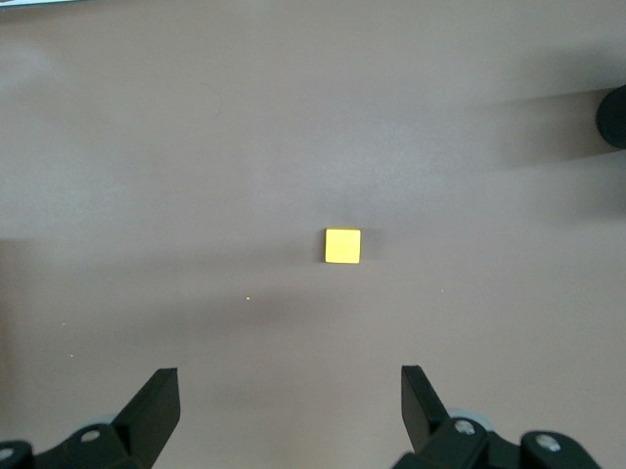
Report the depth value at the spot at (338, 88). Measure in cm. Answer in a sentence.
Relative to the camera, the spot at (338, 88) sits at a depth of 57.7 cm.
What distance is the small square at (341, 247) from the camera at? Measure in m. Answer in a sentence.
The range from the camera to the small square at (341, 247) is 0.550 m.
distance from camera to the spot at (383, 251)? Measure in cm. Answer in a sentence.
From where the picture was taken, the spot at (383, 251) is about 59.7 cm away.
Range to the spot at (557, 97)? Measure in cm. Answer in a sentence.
The spot at (557, 97) lies at roughly 56.6 cm from the camera.
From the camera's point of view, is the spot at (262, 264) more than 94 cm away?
No
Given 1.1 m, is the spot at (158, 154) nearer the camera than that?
Yes
